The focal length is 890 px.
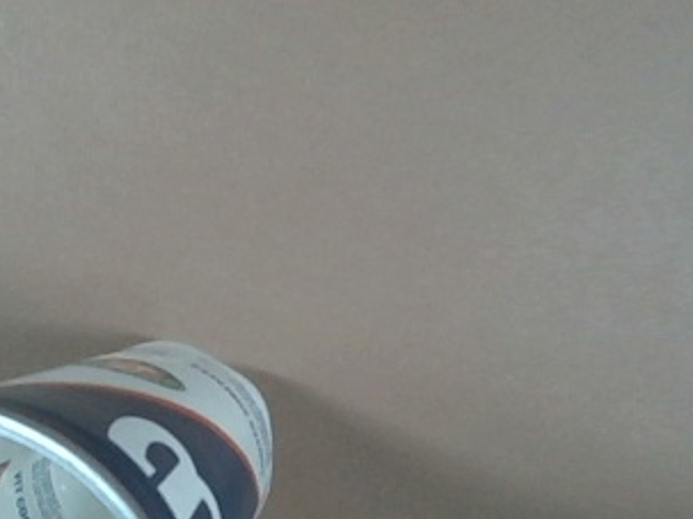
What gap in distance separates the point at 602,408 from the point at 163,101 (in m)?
0.209

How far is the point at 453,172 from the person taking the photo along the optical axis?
35.1 centimetres

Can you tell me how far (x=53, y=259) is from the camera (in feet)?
1.142

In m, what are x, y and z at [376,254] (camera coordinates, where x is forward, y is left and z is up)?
(0.350, -0.011, 0.001)

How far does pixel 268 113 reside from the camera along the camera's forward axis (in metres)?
0.350

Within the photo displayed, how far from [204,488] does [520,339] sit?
20.7cm

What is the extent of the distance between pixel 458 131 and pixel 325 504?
0.155 meters

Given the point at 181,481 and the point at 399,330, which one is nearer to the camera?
the point at 181,481

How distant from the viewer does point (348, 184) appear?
1.149ft

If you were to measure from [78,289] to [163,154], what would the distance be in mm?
64

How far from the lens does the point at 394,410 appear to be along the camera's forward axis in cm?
35.0

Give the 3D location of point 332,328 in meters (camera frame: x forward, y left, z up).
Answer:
(0.350, 0.006, -0.027)

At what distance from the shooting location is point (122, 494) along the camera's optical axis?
133 millimetres

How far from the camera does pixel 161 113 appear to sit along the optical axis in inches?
13.74

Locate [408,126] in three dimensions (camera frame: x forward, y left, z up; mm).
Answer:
(351, -23, 51)

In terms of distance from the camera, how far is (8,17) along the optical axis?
348 mm

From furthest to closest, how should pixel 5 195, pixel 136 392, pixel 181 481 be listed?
pixel 5 195 > pixel 136 392 > pixel 181 481

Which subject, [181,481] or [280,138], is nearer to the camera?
[181,481]

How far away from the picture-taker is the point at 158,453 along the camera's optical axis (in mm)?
157

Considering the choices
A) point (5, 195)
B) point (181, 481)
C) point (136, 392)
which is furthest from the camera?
point (5, 195)

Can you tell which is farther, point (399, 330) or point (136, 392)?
point (399, 330)

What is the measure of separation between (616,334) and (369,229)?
4.05 inches

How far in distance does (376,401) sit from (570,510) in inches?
3.40
